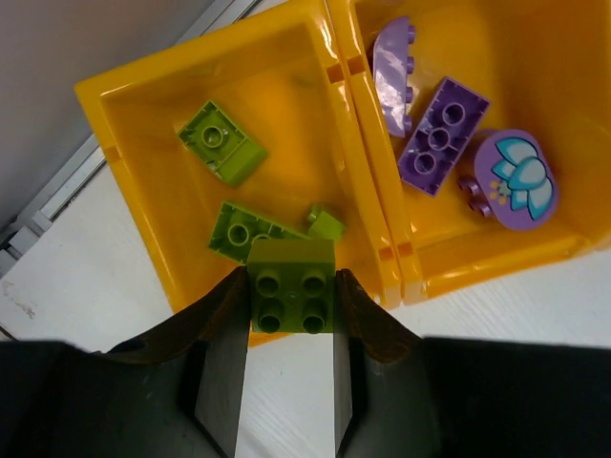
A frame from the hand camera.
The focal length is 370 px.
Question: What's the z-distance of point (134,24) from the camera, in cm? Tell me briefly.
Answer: The camera is separated from point (134,24) by 21.9 cm.

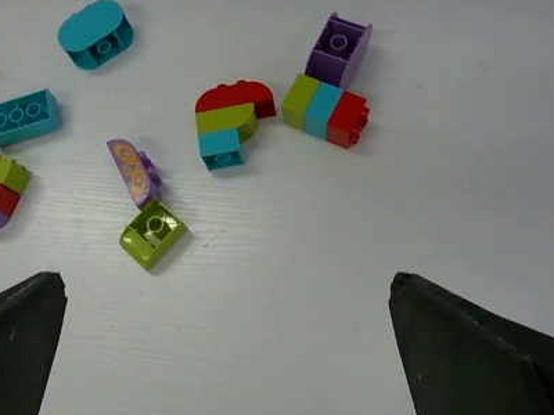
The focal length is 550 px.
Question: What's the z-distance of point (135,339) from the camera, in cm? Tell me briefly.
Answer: The camera is separated from point (135,339) by 40.9 cm.

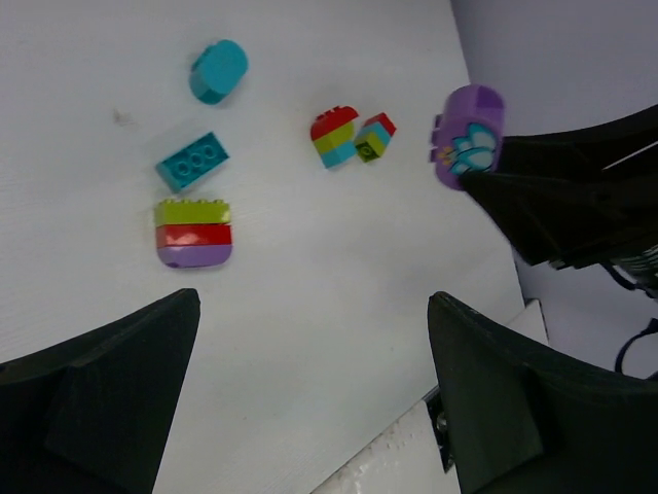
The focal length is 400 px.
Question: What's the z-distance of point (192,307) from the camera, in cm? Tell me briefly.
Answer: The camera is separated from point (192,307) by 14.4 cm.

